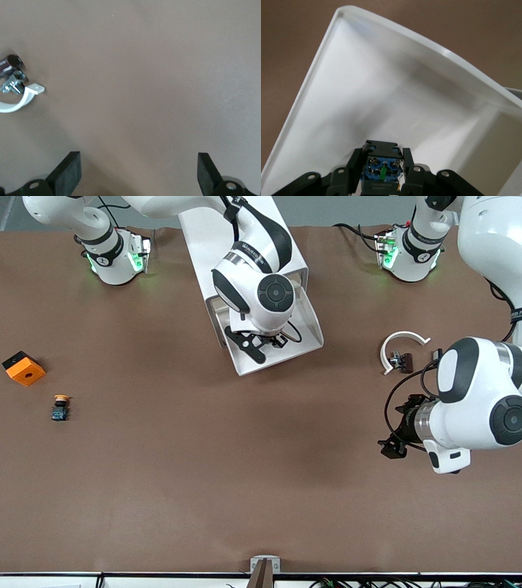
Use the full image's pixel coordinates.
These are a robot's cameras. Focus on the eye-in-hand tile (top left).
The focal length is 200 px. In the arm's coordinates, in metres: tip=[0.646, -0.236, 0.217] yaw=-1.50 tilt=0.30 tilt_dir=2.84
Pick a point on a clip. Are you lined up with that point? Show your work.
Clip: at (20, 104)
Going straight down, the gripper lands at: (158, 79)
Offset right in the picture: about -0.280 m
Offset up in the picture: about -0.050 m
Picture right, in the arm's axes = (cos(yaw), sin(yaw)) = (cos(-1.50), sin(-1.50)) = (0.071, -0.997)
Picture up, in the arm's axes = (-sin(yaw), cos(yaw)) = (0.997, 0.071)
Move = offset right * picture right + offset up * picture up = -0.280 * (0.071, -0.997) + (-0.050) * (0.997, 0.071) = (-0.070, 0.276) m
Goal = tip + move = (0.646, -0.236) + (-0.070, 0.276) = (0.576, 0.040) m
Distance to move = sqrt((-0.070)^2 + 0.276^2) = 0.285 m
Lined up (within 0.02 m)? 0.285 >= 0.02, so no
